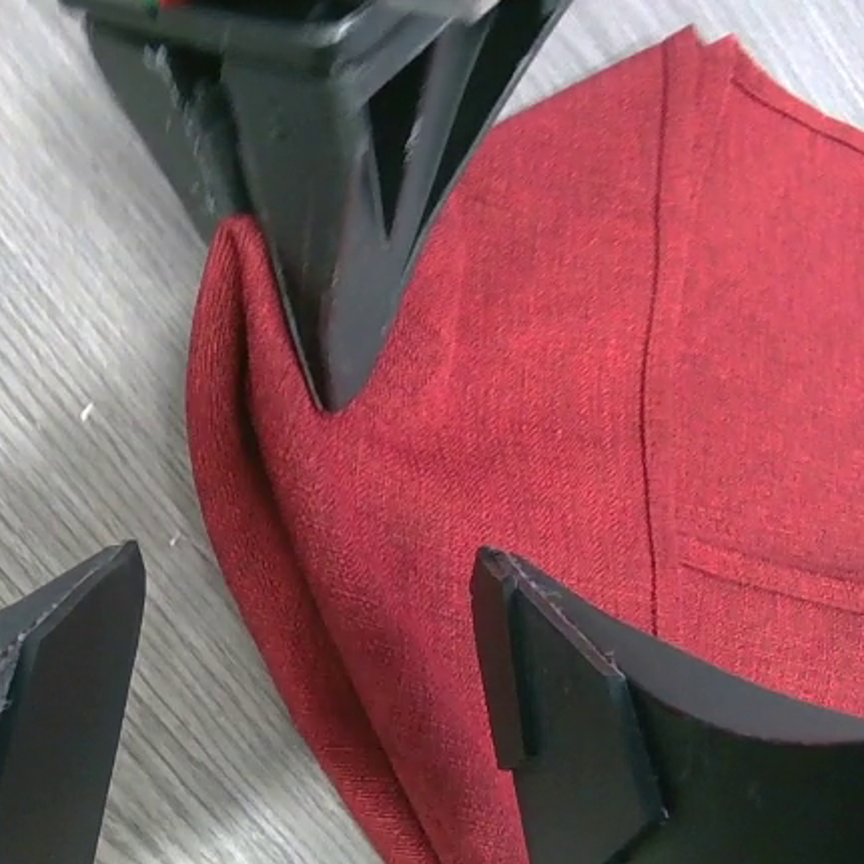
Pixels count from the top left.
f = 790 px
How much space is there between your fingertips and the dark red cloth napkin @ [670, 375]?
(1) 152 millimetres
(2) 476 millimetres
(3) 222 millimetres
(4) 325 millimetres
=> 1
